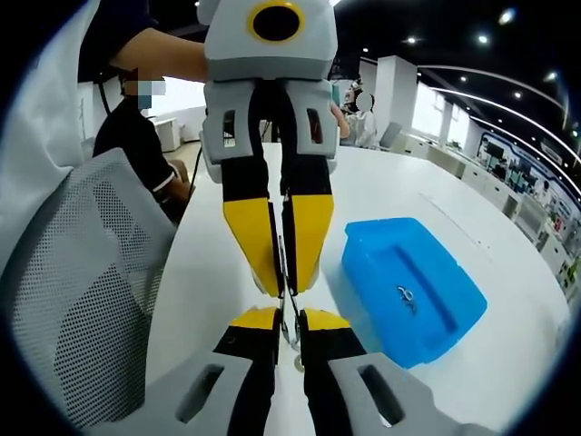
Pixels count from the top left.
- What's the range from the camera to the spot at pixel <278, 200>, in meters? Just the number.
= 0.347
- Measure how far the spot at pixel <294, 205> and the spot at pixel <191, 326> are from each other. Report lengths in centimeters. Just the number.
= 15.5
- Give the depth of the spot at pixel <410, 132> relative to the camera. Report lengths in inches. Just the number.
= 139.8
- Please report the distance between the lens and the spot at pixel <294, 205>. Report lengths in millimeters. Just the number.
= 87
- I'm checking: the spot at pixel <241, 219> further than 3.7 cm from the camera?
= yes
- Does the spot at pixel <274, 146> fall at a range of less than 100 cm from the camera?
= yes
